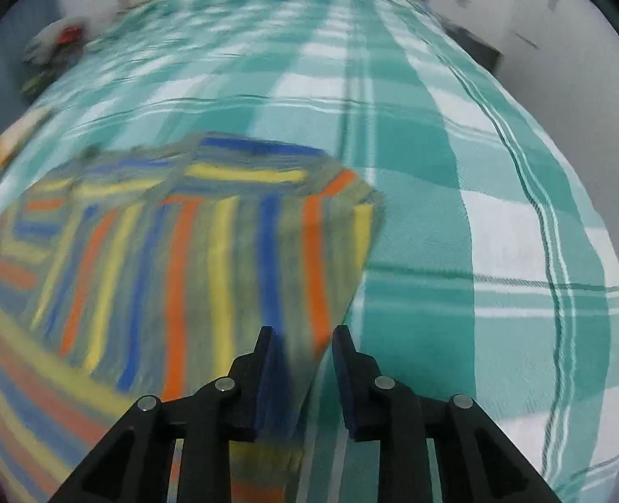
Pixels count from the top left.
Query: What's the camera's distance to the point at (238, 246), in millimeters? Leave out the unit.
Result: 131
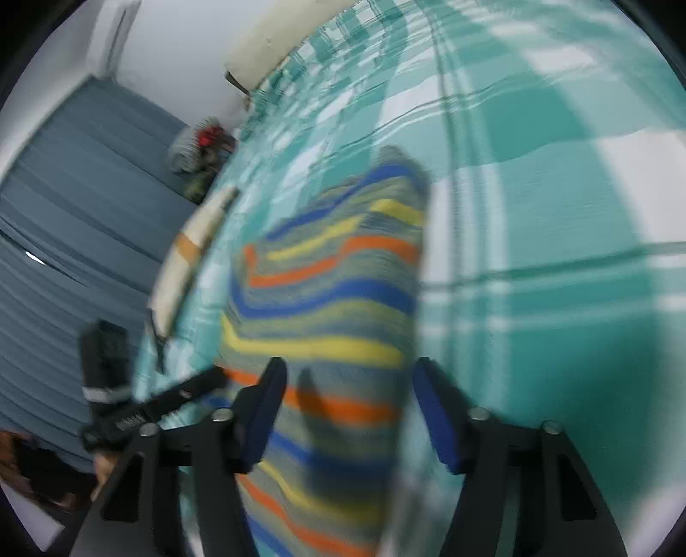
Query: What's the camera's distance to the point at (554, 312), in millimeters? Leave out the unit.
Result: 67
